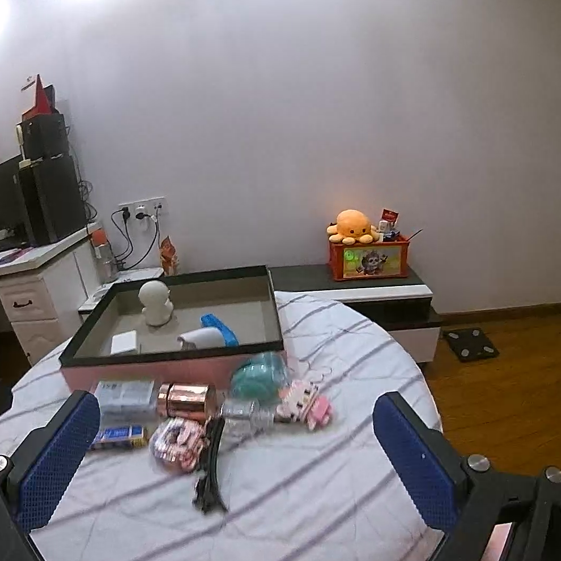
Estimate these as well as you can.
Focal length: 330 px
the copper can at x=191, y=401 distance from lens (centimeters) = 31.6
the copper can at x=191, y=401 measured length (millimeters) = 61
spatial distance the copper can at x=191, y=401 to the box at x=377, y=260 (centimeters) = 115.2
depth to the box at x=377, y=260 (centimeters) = 124.3
